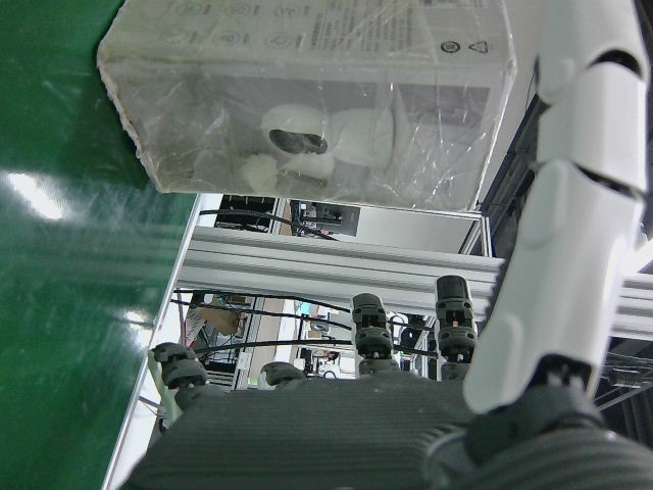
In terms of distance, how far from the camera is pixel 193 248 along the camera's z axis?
0.481m

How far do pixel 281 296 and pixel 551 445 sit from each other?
40.6cm

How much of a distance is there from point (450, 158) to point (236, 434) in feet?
0.446

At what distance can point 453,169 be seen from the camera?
0.191 meters

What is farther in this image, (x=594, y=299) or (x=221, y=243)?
(x=221, y=243)

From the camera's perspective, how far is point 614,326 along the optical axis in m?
0.456

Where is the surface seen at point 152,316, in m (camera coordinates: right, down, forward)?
(-0.104, 0.041, 0.282)

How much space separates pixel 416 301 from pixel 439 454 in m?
0.388

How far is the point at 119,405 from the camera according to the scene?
25.0 cm

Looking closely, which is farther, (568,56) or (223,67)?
(223,67)

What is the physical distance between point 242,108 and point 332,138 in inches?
1.44

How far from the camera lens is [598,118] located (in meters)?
0.092

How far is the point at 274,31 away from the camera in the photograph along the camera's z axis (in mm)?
173

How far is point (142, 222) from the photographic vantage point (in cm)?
24.9

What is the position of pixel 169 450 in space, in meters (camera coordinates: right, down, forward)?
(-0.029, 0.037, 0.087)

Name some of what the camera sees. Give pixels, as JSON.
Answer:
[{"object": "box", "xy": [307, 102]}]

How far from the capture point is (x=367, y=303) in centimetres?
25.4

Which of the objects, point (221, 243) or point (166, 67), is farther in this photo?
point (221, 243)
